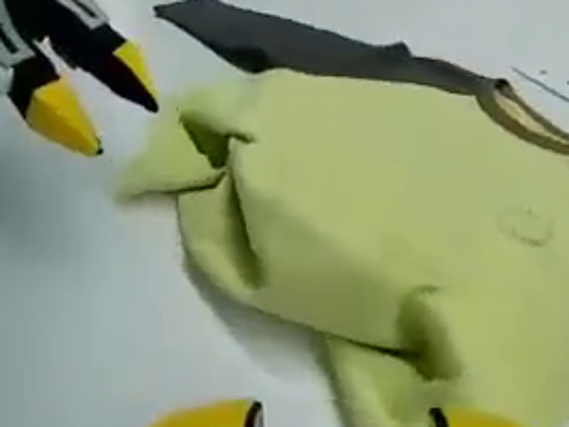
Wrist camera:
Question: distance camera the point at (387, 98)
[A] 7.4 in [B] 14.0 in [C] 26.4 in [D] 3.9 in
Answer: B

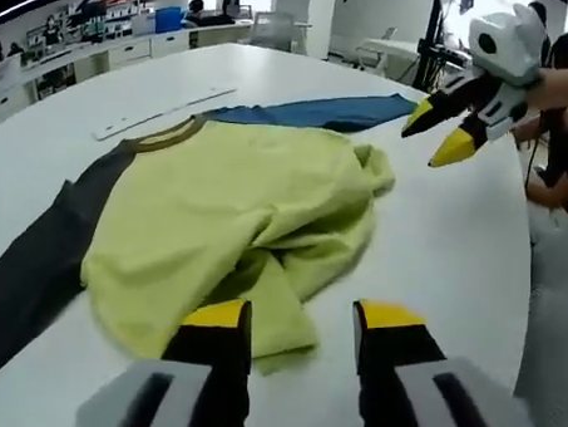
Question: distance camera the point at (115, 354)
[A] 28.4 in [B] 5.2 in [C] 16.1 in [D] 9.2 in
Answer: B

